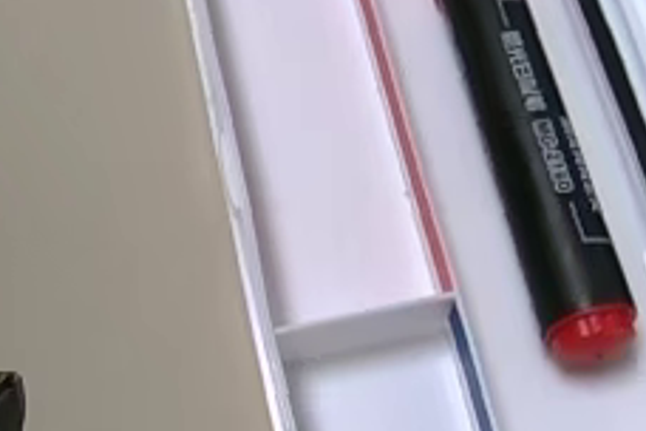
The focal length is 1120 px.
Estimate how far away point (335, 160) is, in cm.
23.9
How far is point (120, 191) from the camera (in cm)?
24.4
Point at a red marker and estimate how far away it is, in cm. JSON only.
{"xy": [519, 106], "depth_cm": 22.9}
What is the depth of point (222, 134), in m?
0.236
